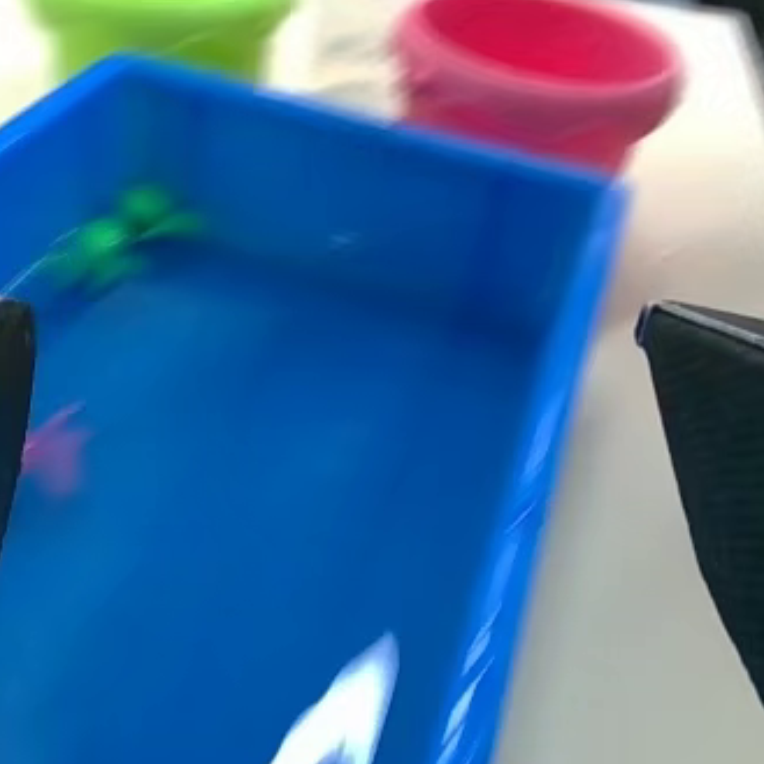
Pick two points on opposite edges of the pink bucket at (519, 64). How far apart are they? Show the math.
Real size ≈ 10.8 cm
Edge pixels: (398, 33), (675, 104)
Apparent size = √((675 - 398)² + (104 - 33)²) = 286 px
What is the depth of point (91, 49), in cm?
36.1
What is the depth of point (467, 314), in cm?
32.3
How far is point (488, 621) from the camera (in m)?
0.18
